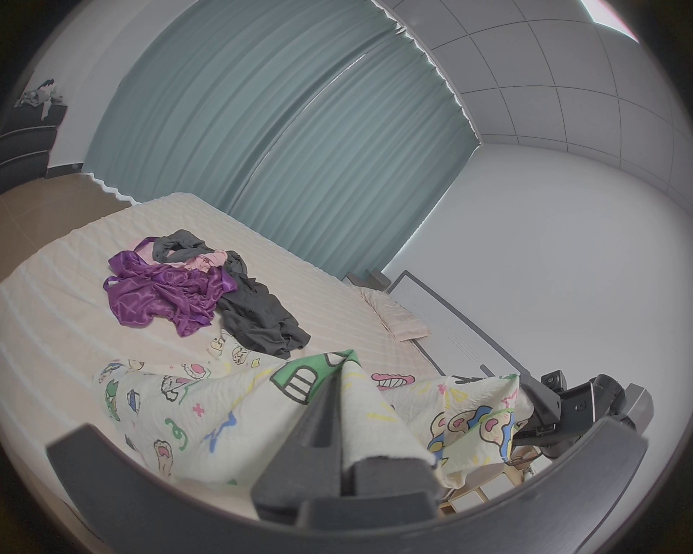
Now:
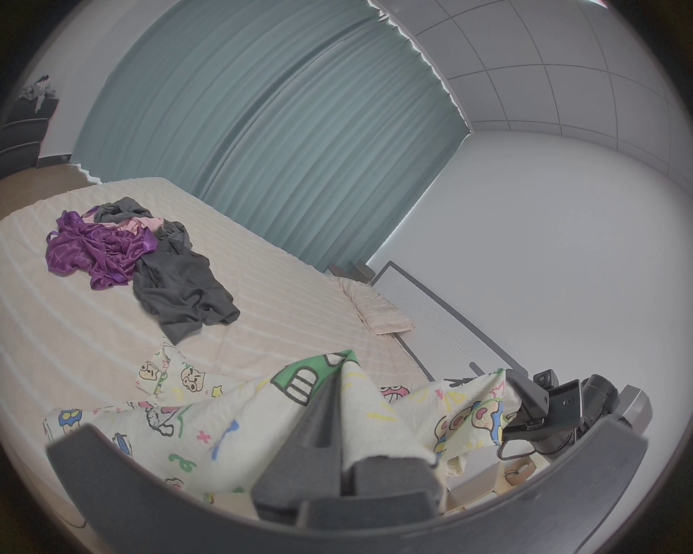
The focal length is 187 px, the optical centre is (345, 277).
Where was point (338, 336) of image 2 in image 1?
[373, 346]
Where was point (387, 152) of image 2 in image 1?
[403, 166]
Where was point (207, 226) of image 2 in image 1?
[247, 247]
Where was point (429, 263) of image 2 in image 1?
[443, 274]
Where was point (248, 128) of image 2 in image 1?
[274, 144]
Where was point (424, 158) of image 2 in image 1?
[437, 172]
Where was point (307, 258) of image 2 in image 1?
[328, 268]
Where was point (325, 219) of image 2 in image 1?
[345, 231]
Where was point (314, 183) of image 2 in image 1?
[336, 198]
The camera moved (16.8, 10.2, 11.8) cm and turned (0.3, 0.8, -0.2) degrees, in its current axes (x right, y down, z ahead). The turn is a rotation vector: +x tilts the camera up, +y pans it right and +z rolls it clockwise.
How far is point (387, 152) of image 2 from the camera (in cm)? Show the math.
Match in image 1: (403, 166)
Lens distortion: too large to triangulate
Depth ~ 157.4 cm
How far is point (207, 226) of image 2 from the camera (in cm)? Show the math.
Match in image 1: (247, 247)
Lens distortion: too large to triangulate
Depth ~ 81.0 cm
